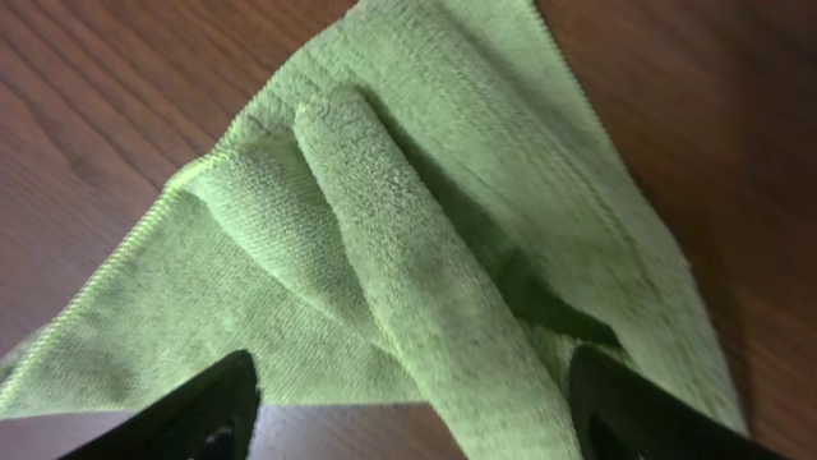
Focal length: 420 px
From the camera, how far is the cloth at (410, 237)? (Unit: millimetres) -> As far as I can tell, the cloth is 144 millimetres from the camera.
Need to align with the cloth: what's my horizontal and vertical correction? (Unit: millimetres) -> The end effector points straight at the cloth after shifting 2 millimetres right and 9 millimetres up.
